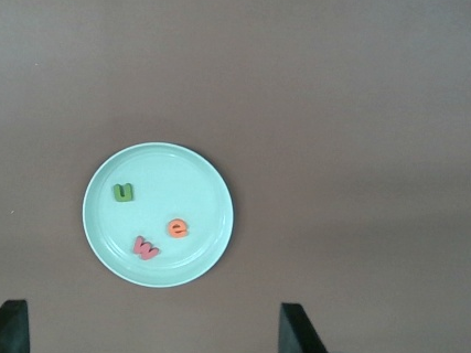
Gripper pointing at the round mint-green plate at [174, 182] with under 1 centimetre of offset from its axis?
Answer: No.
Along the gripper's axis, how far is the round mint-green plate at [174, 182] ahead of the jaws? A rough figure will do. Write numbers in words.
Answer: Forty-one centimetres.
